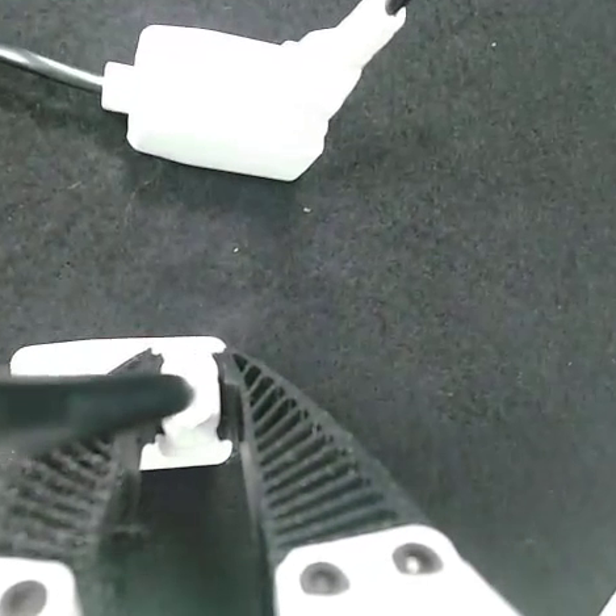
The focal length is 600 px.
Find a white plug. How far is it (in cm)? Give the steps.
Position in the image: (213, 100)
Edge pixels: (250, 39), (274, 177)
Apparent size = √((274 − 250)² + (177 − 39)²) = 140 px
Physical size ≈ 3.6 cm
Distance from the camera = focal length × physical size ÷ apparent size = 600 × 3.6 ÷ 140 = 15.4 cm
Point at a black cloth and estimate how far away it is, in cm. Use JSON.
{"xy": [449, 281], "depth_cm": 17.5}
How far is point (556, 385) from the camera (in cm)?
17.7
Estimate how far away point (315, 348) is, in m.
0.17
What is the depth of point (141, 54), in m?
0.15
